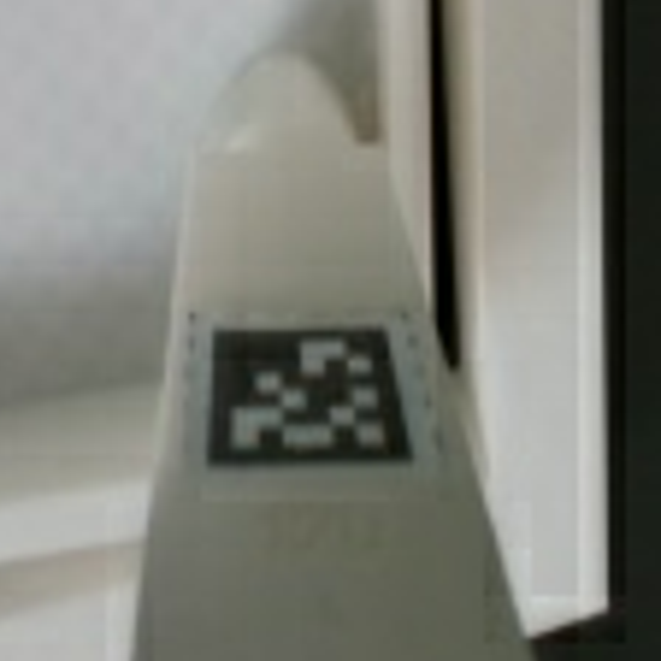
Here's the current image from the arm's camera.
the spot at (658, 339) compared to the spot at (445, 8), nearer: spot at (445, 8)
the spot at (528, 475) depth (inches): 6.7
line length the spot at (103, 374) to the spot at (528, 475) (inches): 3.3
